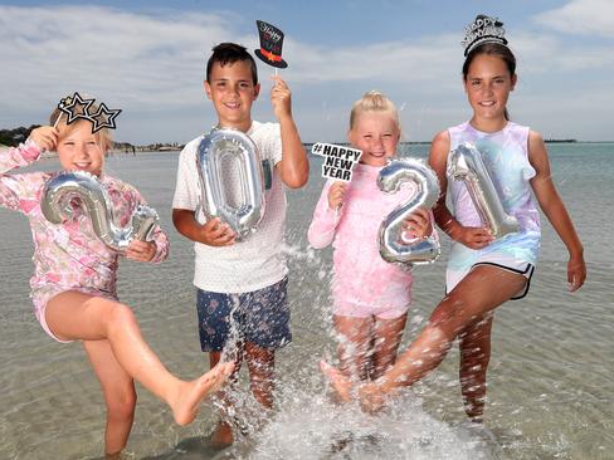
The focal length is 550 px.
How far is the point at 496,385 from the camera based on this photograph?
4.87m

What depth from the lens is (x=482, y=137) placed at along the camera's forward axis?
125 inches

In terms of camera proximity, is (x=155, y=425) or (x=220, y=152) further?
(x=155, y=425)

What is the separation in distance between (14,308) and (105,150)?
4450 millimetres

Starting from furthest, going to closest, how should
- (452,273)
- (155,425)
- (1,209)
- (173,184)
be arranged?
(173,184)
(1,209)
(155,425)
(452,273)

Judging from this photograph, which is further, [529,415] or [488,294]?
[529,415]

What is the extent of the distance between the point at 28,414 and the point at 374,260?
307cm

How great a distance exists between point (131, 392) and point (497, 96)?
2706 millimetres

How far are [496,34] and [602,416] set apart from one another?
10.0 feet

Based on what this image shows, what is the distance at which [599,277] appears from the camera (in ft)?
26.2

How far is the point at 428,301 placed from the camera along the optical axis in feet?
22.9

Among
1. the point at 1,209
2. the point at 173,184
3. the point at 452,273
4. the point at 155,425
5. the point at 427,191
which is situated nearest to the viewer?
the point at 427,191

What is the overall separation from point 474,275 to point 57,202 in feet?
7.44

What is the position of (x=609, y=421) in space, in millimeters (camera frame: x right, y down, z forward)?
(2290, 1454, 4233)

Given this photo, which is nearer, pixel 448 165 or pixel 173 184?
pixel 448 165

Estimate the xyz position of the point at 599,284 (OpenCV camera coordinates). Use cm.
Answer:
(397, 74, 758)

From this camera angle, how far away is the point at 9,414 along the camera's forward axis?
4.26 metres

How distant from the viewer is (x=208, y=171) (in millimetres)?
2786

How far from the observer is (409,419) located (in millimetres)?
4023

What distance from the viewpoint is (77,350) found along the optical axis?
5.45 meters

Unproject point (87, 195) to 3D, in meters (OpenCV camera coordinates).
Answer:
(-1.10, -0.17, 2.71)

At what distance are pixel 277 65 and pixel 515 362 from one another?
383 centimetres

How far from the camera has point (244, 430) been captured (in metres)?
3.83
